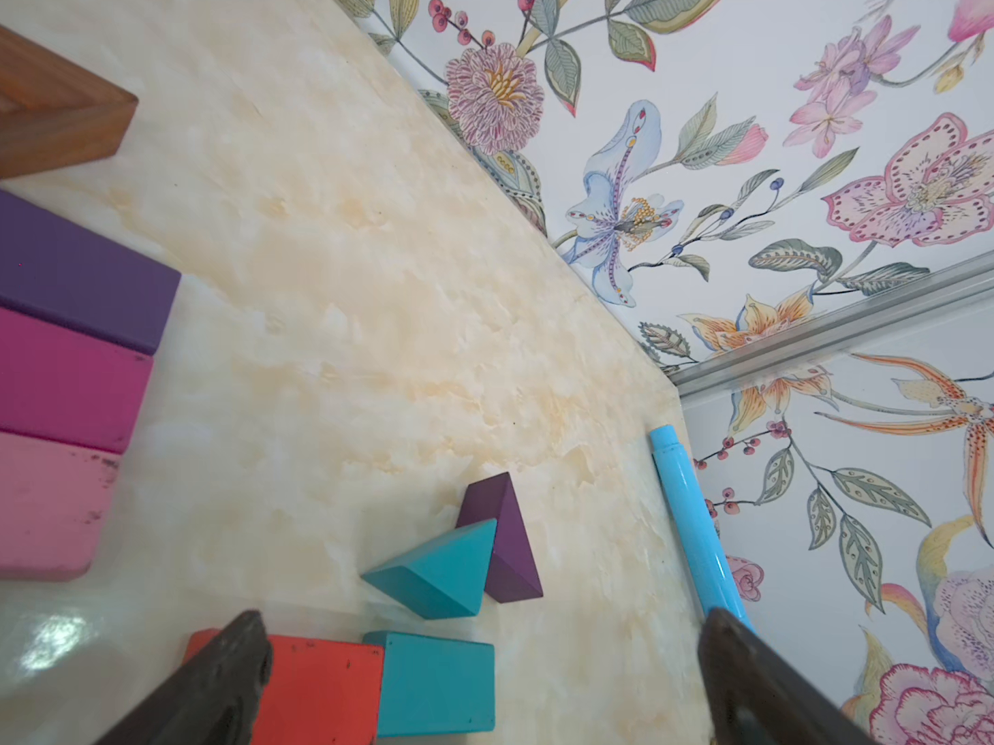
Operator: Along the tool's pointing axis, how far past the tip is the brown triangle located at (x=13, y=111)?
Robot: 2.9 inches
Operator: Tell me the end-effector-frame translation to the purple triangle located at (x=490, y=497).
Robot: right by 0.1 inches, down by 2.5 inches and forward by 4.5 inches
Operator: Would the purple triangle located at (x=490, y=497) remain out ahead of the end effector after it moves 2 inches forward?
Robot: yes
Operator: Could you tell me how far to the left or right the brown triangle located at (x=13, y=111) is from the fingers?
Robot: left by 4.9 inches
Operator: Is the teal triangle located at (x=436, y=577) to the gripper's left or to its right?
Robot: left
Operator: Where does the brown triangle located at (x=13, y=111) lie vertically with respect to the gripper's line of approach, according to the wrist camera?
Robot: up by 3.6 inches
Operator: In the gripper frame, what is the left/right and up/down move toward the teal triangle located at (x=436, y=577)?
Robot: left by 0.8 inches and down by 2.1 inches
